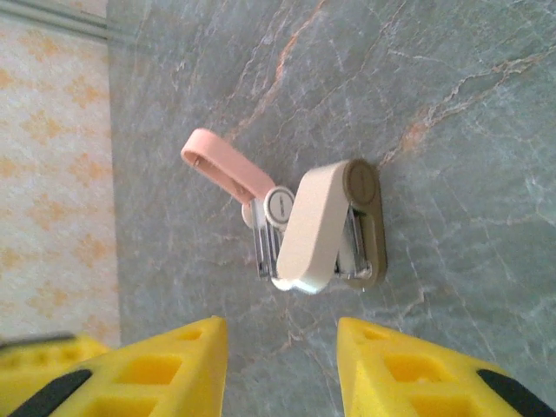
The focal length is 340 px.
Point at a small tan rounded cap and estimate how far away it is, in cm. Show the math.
Position in the image: (360, 187)
Opposite edges: (359, 159), (359, 206)
Size in the image = 206 − 159 = 47 px
True size ≈ 2.3 cm
Distance = focal length × true size ÷ size in the image = 340 × 2.3 ÷ 47 = 16.6 cm
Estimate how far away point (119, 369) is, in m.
0.065
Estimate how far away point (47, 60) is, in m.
0.576
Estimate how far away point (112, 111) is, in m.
0.562
